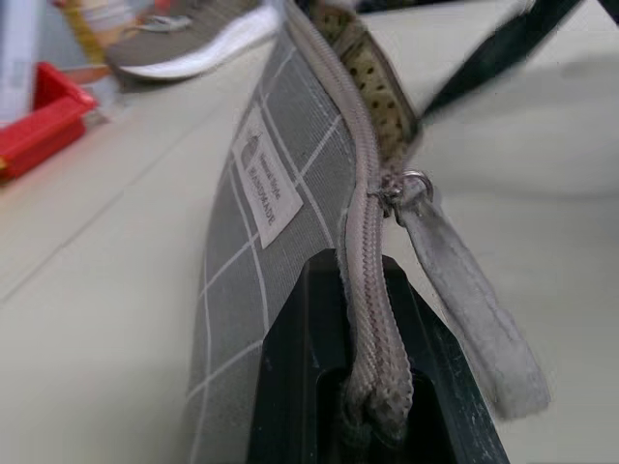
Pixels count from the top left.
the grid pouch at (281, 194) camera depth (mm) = 123
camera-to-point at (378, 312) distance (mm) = 65
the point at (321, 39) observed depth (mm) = 112
